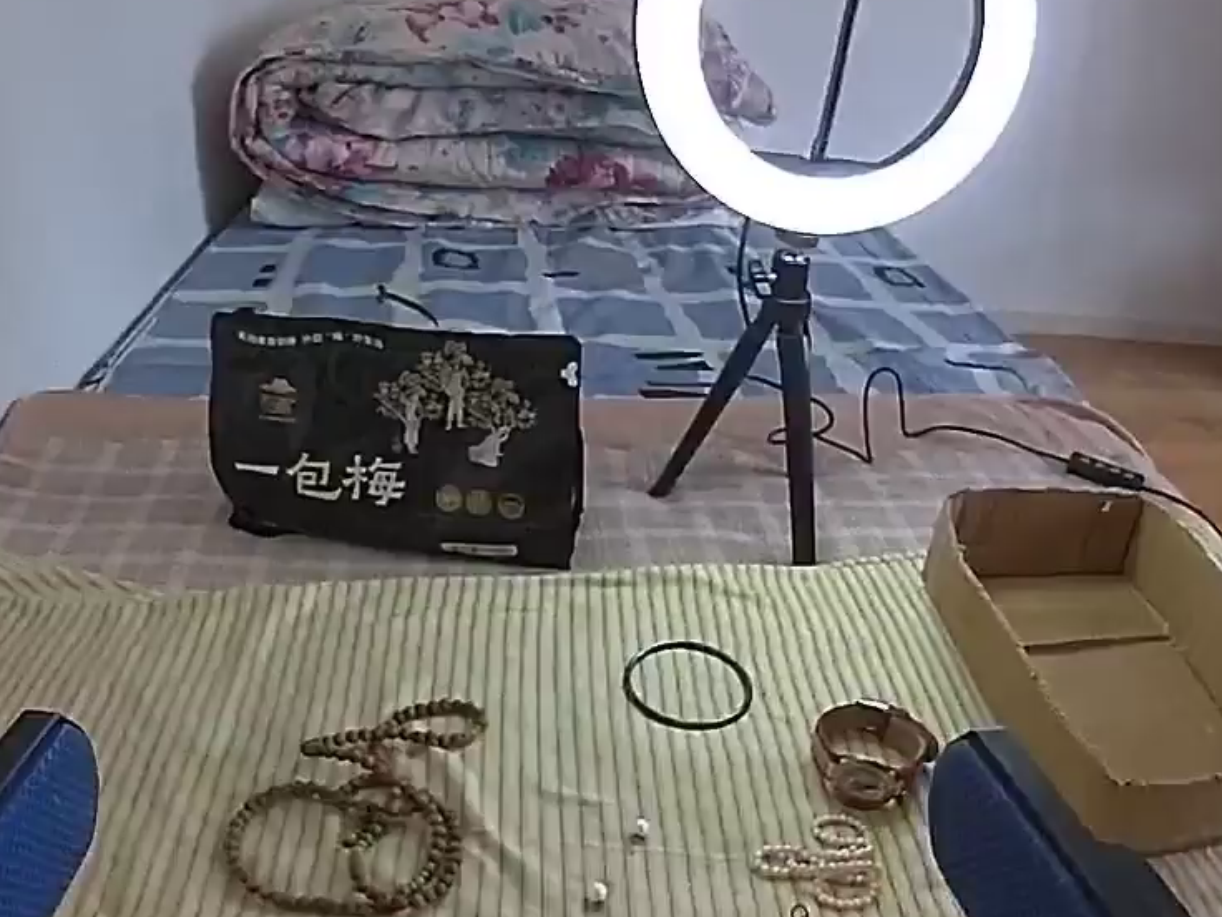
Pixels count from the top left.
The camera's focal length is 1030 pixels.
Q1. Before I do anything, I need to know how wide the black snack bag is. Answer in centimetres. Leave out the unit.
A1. 13.9

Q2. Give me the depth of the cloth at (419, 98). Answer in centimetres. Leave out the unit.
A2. 132.0

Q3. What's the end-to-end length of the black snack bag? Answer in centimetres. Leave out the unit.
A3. 23.7

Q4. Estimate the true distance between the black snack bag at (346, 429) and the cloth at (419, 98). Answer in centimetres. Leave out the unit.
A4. 82.5

